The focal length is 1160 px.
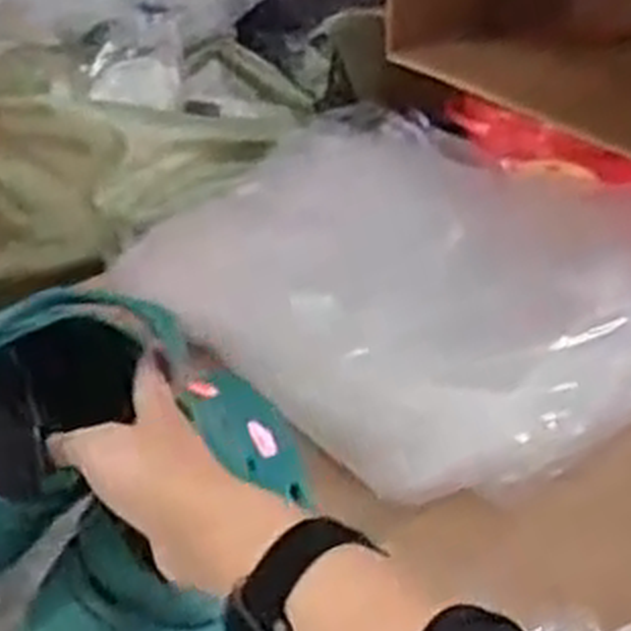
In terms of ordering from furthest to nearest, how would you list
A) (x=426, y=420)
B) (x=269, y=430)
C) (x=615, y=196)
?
(x=615, y=196) > (x=426, y=420) > (x=269, y=430)

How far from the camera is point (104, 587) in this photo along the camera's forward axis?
555mm

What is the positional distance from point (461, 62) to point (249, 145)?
217 millimetres

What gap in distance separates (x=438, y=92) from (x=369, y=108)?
67mm

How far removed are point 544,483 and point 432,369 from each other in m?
0.279

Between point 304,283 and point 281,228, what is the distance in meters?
0.056

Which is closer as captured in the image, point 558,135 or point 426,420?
point 426,420

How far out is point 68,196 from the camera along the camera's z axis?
1.044 meters

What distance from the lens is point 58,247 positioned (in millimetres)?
1062

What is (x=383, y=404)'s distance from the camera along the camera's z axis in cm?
80.8

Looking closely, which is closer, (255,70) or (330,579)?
(330,579)

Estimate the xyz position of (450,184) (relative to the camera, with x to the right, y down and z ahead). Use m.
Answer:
(0.127, -0.123, 1.071)

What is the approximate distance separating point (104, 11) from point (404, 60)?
4.580 ft

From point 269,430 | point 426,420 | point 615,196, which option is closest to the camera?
point 269,430

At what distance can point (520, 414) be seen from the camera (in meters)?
0.766

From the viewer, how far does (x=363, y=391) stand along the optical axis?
32.31 inches

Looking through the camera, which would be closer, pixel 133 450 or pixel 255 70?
pixel 133 450

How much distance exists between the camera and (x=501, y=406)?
77.6 cm

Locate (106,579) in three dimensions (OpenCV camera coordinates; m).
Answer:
(-0.095, 0.121, 0.558)

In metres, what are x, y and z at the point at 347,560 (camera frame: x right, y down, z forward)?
(0.012, 0.091, 0.441)

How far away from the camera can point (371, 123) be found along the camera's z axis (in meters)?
1.076

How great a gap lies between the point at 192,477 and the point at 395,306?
1.823ft

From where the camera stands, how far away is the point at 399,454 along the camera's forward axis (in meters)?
0.774
